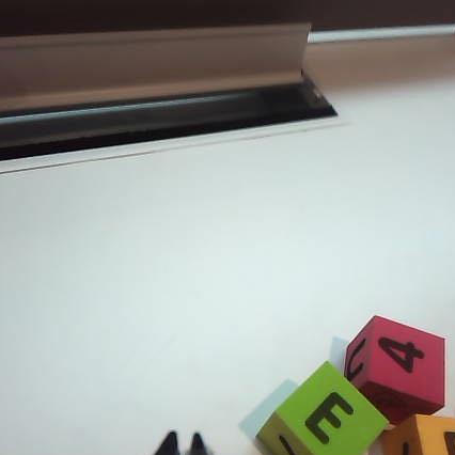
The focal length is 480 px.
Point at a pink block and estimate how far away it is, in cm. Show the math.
Location: (395, 360)
Edges: (395, 322), (395, 423)
Apparent span = 423 - 322 = 101 px
True span ~ 7.0 cm
Distance from the camera = focal length * true span / apparent span = 480 * 7.0 / 101 = 33.3 cm
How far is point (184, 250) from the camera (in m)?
0.403
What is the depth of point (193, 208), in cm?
43.3
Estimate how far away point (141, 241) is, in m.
0.400
